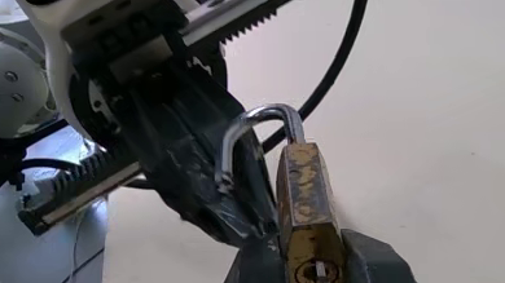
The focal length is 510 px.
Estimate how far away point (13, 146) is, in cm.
28.0
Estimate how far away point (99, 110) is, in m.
0.161
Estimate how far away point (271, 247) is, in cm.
8.4
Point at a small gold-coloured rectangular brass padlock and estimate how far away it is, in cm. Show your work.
Position in the image: (310, 234)
Edges: (281, 235), (335, 224)
Apparent size = sqrt((335 - 281)**2 + (235 - 224)**2) = 55 px
Actual size ~ 1.0 cm
Distance = focal length * actual size / apparent size = 510 * 1.0 / 55 = 9.3 cm
